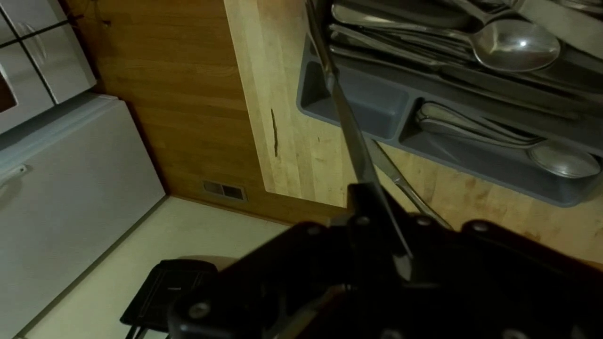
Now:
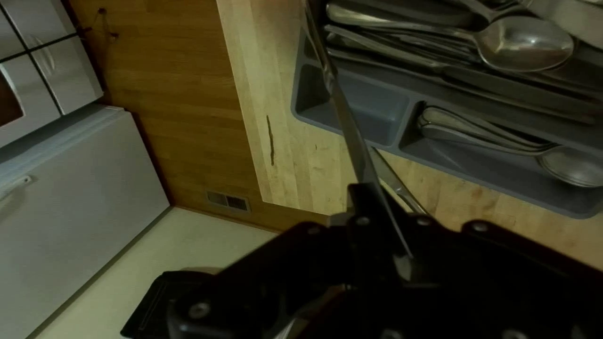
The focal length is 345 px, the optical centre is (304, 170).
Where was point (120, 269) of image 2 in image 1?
[118, 257]
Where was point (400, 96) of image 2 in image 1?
[400, 92]
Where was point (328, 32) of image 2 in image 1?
[331, 30]
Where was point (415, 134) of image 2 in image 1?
[413, 128]
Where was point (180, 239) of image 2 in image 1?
[177, 228]
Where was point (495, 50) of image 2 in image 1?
[489, 51]
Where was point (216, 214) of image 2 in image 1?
[212, 203]
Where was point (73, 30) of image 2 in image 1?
[64, 17]
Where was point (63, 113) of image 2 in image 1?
[56, 102]
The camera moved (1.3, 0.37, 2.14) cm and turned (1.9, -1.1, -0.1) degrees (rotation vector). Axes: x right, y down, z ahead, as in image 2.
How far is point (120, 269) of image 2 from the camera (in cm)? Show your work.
Match in image 1: (118, 257)
Lens distortion: small
Without the rotation = (118, 257) rotated by (-1.9, 1.1, 0.1) degrees = (125, 268)
Shift in x = 125 − 120 = 5 px, too small to triangulate
Depth by eye ≈ 207.1 cm
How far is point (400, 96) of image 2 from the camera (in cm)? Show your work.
Match in image 1: (400, 92)
Lens distortion: small
Without the rotation = (400, 92) rotated by (-1.9, 1.1, 0.1) degrees = (407, 104)
Shift in y = 104 − 96 = 8 px, too small to triangulate
Depth by eye ≈ 36.5 cm
